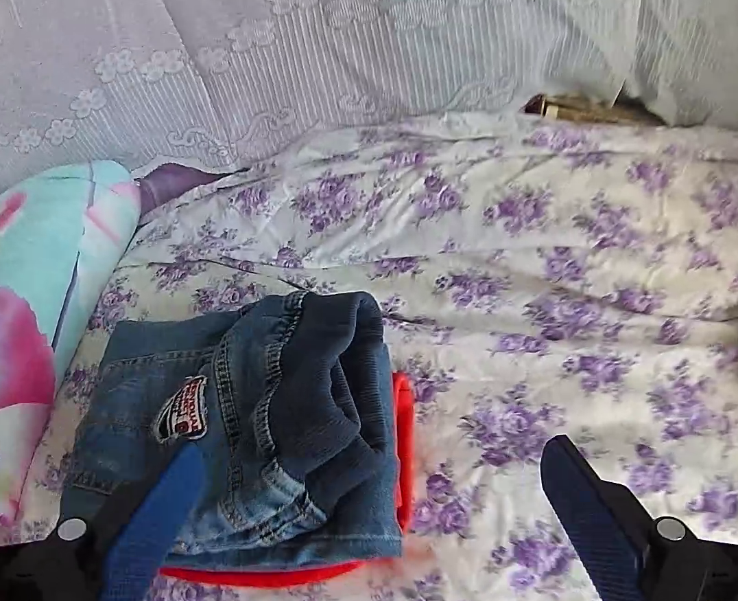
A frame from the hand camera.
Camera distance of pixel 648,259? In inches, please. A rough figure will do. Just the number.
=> 13
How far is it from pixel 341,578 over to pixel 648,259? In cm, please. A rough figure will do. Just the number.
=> 36
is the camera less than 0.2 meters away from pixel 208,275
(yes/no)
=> no
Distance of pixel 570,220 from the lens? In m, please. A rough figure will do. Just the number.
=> 0.34
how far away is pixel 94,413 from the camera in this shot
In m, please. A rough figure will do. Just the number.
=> 0.24
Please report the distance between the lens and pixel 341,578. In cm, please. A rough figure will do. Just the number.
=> 22
